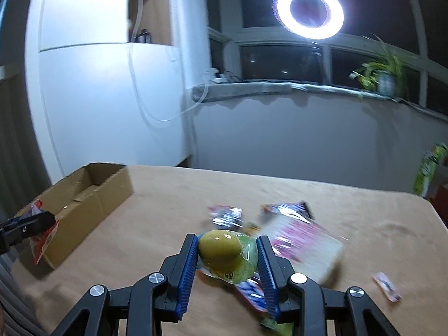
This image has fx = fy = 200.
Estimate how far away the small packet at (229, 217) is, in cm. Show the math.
Real size ≈ 4.7 cm
Edge pixels: (210, 216), (241, 219)
Size in the image = √((241 - 210)² + (219 - 216)²) = 31 px
Distance = focal length × real size / size in the image = 200 × 4.7 / 31 = 30.3 cm
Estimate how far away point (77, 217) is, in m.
0.264
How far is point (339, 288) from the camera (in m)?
0.182
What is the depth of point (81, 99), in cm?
37.8
